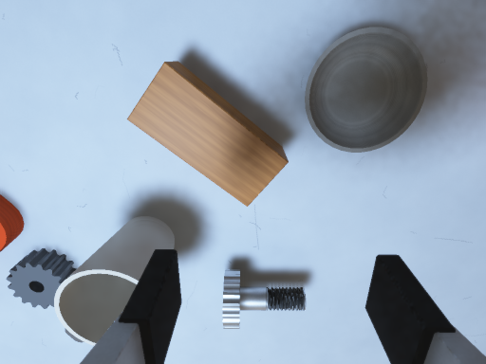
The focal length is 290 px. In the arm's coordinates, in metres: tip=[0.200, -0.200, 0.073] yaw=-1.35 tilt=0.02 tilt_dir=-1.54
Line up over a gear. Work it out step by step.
Gear: pixel (41, 271)
Going straight down, the gripper lands at: (261, 186)
Offset right in the image ≈ -0.184 m
Offset up in the image ≈ -0.089 m
Image right, in the arm's axes = (cos(yaw), sin(yaw)) = (cos(-1.35), sin(-1.35)) = (0.219, -0.976)
Image up, in the arm's axes = (-sin(yaw), cos(yaw)) = (0.976, 0.219)
Move = offset right × image right + offset up × image up = -0.184 × (0.219, -0.976) + (-0.089) × (0.976, 0.219) = (-0.127, 0.160) m
New position = tip + move = (0.200, -0.200) + (-0.127, 0.160) = (0.073, -0.040) m
Distance to move = √((-0.127)² + 0.160²) = 0.204 m
Lined up before moving (within 0.02 m)? 0.204 ≥ 0.02, so no
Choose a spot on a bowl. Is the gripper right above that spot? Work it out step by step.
Bowl: pixel (365, 89)
Going straight down, the gripper lands at: (261, 186)
Offset right in the image ≈ 0.073 m
Offset up in the image ≈ 0.060 m
Image right, in the arm's axes = (cos(yaw), sin(yaw)) = (cos(-1.35), sin(-1.35)) = (0.219, -0.976)
Image up, in the arm's axes = (-sin(yaw), cos(yaw)) = (0.976, 0.219)
Move = offset right × image right + offset up × image up = 0.073 × (0.219, -0.976) + 0.060 × (0.976, 0.219) = (0.075, -0.058) m
New position = tip + move = (0.200, -0.200) + (0.075, -0.058) = (0.275, -0.258) m
Distance to move = √(0.075² + (-0.058)²) = 0.095 m
Lined up (within 0.02 m)? 0.095 ≥ 0.02, so no
